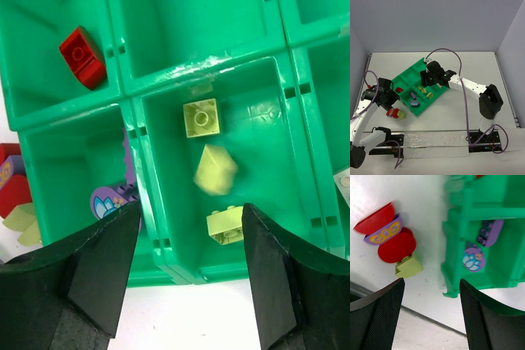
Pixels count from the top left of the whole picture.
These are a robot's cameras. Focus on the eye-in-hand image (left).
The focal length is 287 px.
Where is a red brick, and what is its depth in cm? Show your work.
Position in the image: (82, 56)
Opposite edges: (69, 36), (100, 83)
Apparent size = √((100 − 69)² + (83 − 36)²) = 56 px
Physical size ≈ 5.6 cm
Depth = focal length × physical size ÷ apparent size = 287 × 5.6 ÷ 56 = 28.7 cm
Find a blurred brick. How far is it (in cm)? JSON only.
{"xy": [216, 169], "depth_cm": 24.8}
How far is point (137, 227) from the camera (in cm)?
14.9
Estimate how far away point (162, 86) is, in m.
0.211
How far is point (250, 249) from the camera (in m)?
0.123
